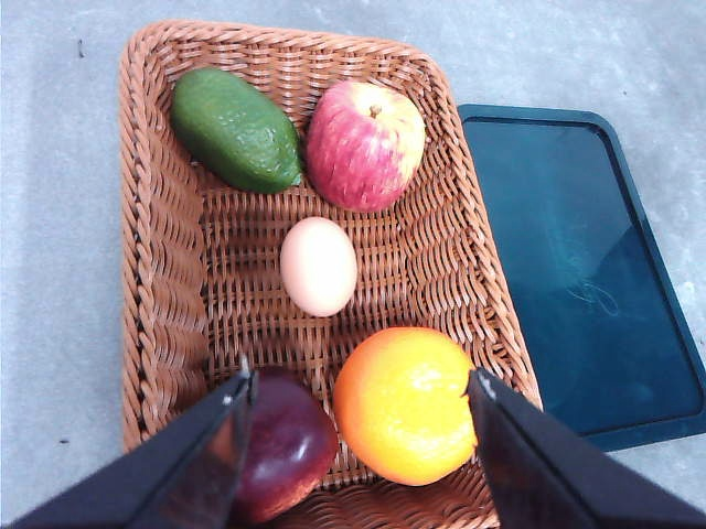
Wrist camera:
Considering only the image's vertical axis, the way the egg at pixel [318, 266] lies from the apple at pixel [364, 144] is down.
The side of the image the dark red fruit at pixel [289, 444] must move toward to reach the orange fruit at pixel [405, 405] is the right.
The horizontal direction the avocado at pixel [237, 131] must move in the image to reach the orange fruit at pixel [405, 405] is right.
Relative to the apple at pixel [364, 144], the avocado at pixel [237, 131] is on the left in the image.
